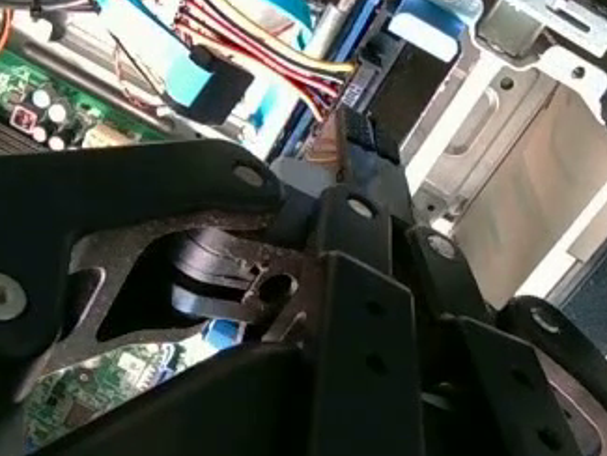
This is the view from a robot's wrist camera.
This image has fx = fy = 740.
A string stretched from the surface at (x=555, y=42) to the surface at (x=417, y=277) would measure eight centimetres.
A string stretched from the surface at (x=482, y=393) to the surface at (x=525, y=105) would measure twenty-six centimetres.
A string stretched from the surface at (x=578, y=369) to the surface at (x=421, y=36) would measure nine centimetres.
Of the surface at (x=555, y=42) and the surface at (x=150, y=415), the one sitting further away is the surface at (x=555, y=42).
